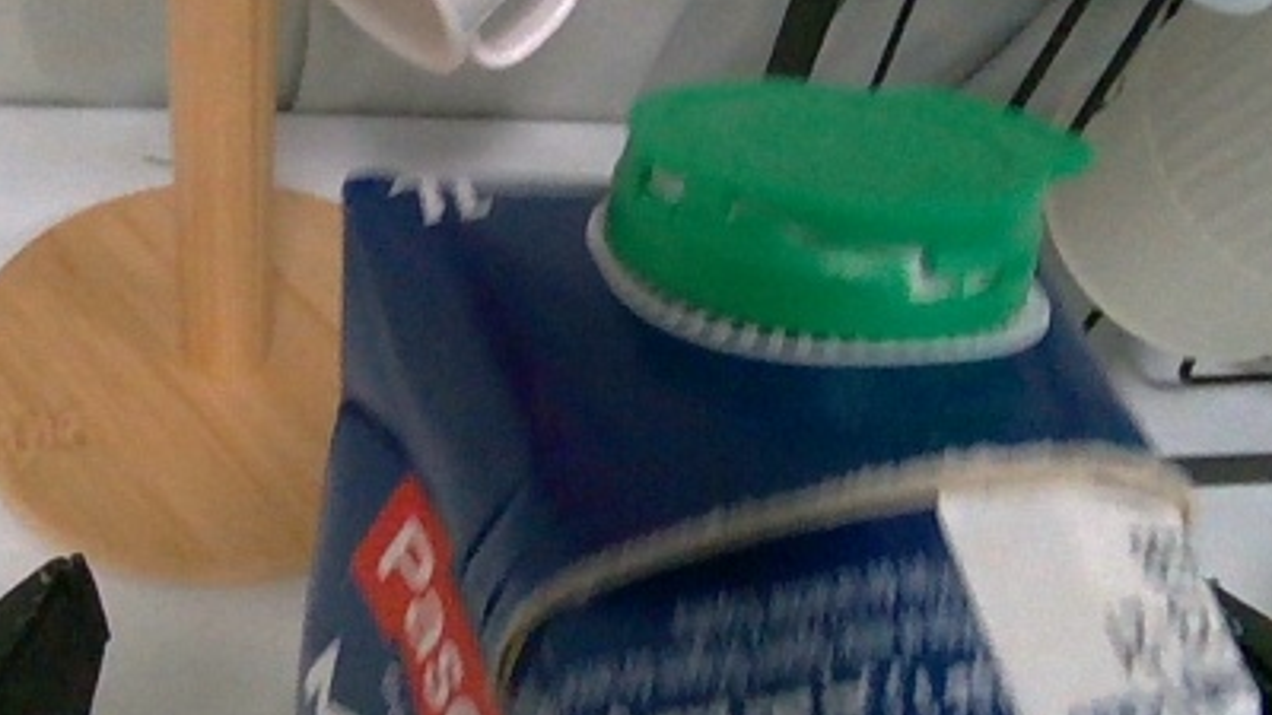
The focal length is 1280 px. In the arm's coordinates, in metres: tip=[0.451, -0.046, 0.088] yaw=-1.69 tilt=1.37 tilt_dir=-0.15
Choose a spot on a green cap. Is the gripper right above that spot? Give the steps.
Green cap: pixel (774, 204)
Going straight down, the gripper lands at: (591, 572)
Gap right in the image ~ 0.003 m
Gap up in the image ~ 0.001 m
Image right, in the arm's axes = (cos(yaw), sin(yaw)) = (cos(-1.69), sin(-1.69)) = (-0.119, -0.993)
Image up, in the arm's axes = (-sin(yaw), cos(yaw)) = (0.993, -0.119)
Move = gap right * image right + gap up * image up = 0.003 * (-0.119, -0.993) + 0.001 * (0.993, -0.119) = (0.001, -0.003) m
Target = tip + move = (0.451, -0.046) + (0.001, -0.003) = (0.452, -0.049) m
Distance to move = sqrt(0.001**2 + (-0.003)**2) = 0.003 m
Lined up (within 0.02 m)? 0.003 < 0.02, so yes
